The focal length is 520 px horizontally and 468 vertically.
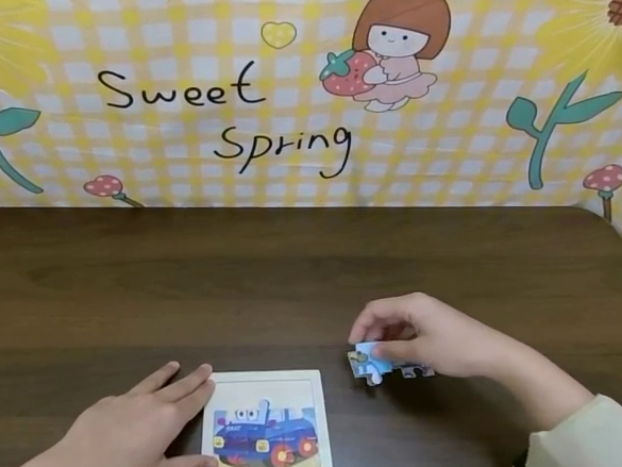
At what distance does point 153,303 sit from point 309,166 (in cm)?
25.3

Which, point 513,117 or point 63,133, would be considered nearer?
point 63,133

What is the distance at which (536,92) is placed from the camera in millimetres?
569

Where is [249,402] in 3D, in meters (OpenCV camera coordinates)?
(-0.057, 0.171, 0.484)

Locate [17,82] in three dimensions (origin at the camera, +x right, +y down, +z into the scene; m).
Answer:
(-0.281, -0.160, 0.465)

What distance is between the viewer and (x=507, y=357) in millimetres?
406

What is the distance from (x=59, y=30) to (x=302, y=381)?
1.364 ft

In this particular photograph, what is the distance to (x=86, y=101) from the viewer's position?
490 millimetres

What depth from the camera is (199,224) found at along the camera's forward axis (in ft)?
2.160

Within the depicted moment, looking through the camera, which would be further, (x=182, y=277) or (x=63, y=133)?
(x=182, y=277)

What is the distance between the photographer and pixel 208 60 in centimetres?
47.8

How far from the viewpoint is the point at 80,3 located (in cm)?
40.2

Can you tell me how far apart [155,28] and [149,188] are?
0.247 meters

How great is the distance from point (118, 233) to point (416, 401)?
1.319 feet

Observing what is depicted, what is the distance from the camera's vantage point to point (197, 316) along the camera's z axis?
1.793 ft

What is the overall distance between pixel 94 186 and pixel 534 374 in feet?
1.667

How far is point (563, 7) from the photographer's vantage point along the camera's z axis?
0.488 m

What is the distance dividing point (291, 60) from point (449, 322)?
296 millimetres

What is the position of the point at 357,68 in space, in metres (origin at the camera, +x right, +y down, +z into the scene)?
(0.046, -0.185, 0.517)

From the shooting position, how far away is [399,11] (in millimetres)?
471
